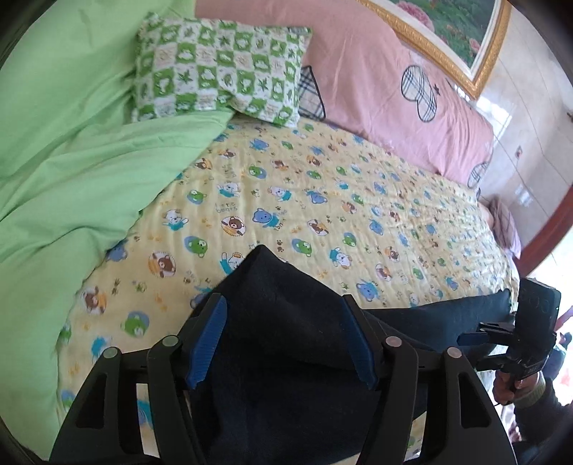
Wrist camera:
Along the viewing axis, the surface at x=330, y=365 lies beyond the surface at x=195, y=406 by 38 millimetres.
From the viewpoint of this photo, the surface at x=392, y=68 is 383 millimetres away.
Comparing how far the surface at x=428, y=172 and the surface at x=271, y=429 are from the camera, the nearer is the surface at x=271, y=429.
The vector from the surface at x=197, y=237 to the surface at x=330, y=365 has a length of 193 millimetres.
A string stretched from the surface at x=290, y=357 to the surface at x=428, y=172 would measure 776 millimetres.
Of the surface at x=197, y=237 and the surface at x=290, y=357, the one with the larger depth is the surface at x=197, y=237.
